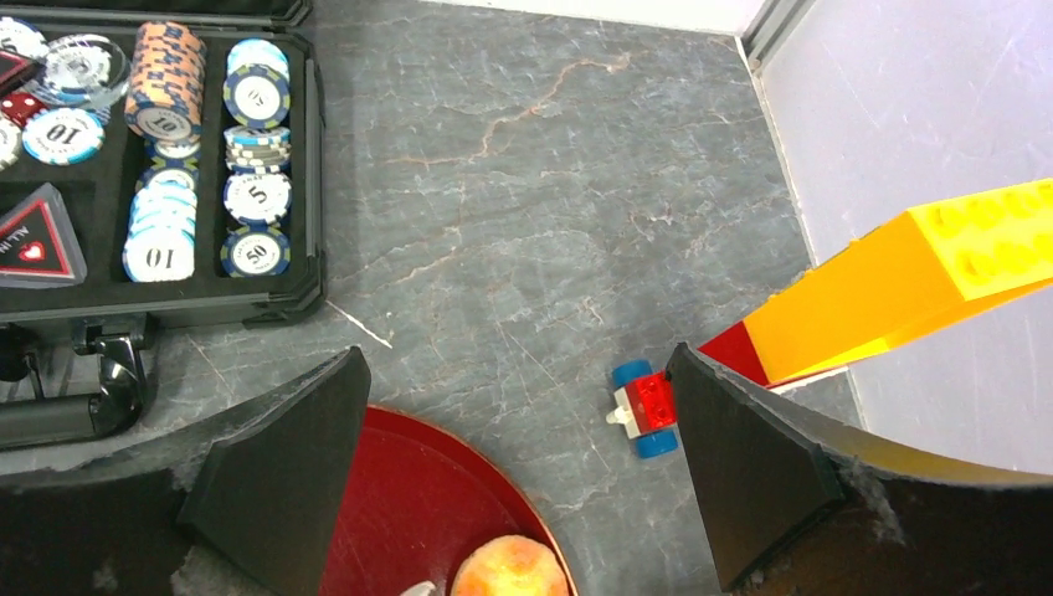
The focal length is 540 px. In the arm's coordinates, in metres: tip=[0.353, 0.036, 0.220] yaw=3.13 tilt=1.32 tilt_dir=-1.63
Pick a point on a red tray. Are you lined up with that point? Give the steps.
Red tray: at (432, 502)
Where the gripper would land, going straight down: (463, 460)
Offset right in the picture ≈ -0.017 m
Offset up in the picture ≈ -0.023 m
Picture right, in the arm's axes = (cos(yaw), sin(yaw)) = (cos(3.13), sin(3.13)) = (-1.000, 0.012)
Picture up, in the arm's axes = (-sin(yaw), cos(yaw)) = (-0.012, -1.000)
Move = offset right * picture right + offset up * picture up = -0.017 * (-1.000, 0.012) + (-0.023) * (-0.012, -1.000) = (0.017, 0.023) m
Goal = tip + move = (0.353, 0.036) + (0.017, 0.023) = (0.370, 0.059) m
Distance to move = sqrt(0.017^2 + 0.023^2) = 0.029 m
Lined up (within 0.02 m)? 0.029 >= 0.02, so no
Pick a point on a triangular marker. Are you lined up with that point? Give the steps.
Triangular marker: at (41, 257)
Where the gripper would land, going straight down: (463, 460)
Offset right in the picture ≈ -0.238 m
Offset up in the picture ≈ 0.096 m
Picture right, in the arm's axes = (cos(yaw), sin(yaw)) = (cos(3.13), sin(3.13)) = (-1.000, 0.012)
Picture up, in the arm's axes = (-sin(yaw), cos(yaw)) = (-0.012, -1.000)
Move = offset right * picture right + offset up * picture up = -0.238 * (-1.000, 0.012) + 0.096 * (-0.012, -1.000) = (0.237, -0.099) m
Goal = tip + move = (0.353, 0.036) + (0.237, -0.099) = (0.590, -0.063) m
Distance to move = sqrt(0.237^2 + (-0.099)^2) = 0.257 m
Lined up (within 0.02 m)? 0.257 >= 0.02, so no
